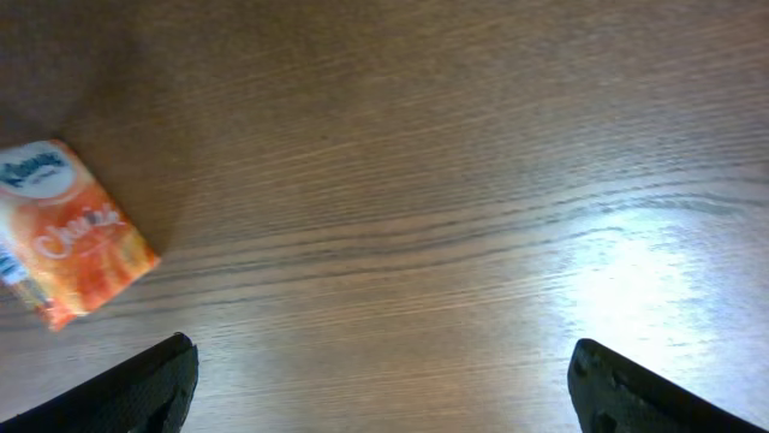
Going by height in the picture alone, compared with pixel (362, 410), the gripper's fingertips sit higher.
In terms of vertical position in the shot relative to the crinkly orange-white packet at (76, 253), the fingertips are further down.
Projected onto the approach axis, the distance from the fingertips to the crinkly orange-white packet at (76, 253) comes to 8 centimetres.
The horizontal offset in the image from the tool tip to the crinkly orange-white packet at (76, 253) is 14 centimetres left.
